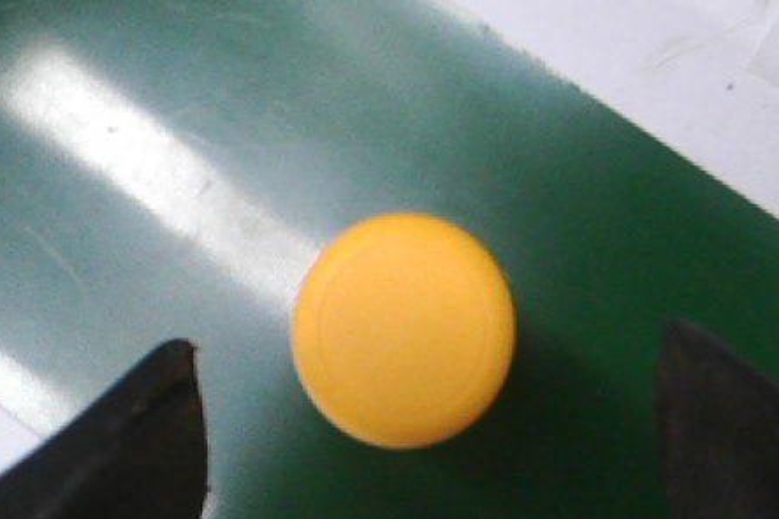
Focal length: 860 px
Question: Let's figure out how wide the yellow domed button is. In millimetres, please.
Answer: 38 mm

